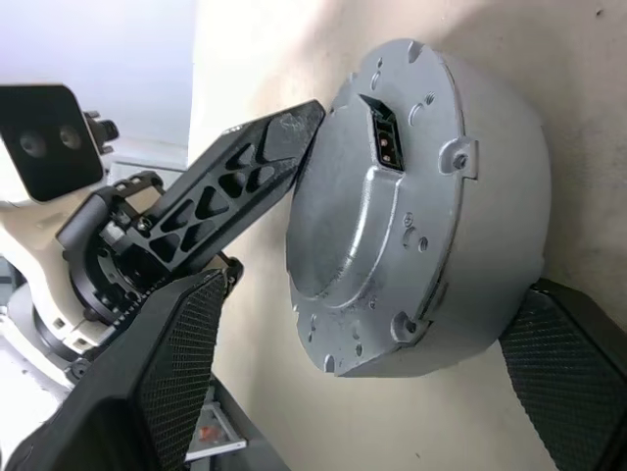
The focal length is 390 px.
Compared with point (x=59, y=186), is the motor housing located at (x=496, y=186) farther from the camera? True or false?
false
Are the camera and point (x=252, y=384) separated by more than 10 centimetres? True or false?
true
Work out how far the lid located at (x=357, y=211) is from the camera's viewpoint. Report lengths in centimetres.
approx. 8.7 centimetres
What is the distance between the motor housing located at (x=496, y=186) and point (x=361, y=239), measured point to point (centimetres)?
approx. 3.0 centimetres
